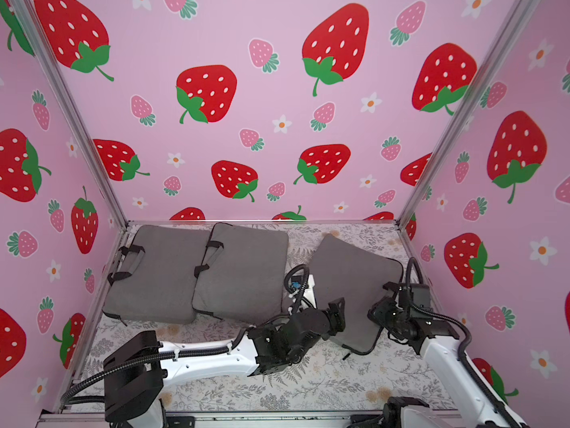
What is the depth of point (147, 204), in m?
1.206
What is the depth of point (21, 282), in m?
0.716
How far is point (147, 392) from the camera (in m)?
0.405
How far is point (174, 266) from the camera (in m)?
1.038
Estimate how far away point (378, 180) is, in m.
1.121
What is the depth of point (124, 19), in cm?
74.4
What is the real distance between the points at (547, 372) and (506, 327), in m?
0.128
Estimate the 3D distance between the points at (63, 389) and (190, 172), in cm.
80.6
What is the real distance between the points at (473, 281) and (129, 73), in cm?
118.2
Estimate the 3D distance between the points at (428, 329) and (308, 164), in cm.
69.2
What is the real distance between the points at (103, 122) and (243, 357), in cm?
86.8
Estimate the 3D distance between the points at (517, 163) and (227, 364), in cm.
85.3
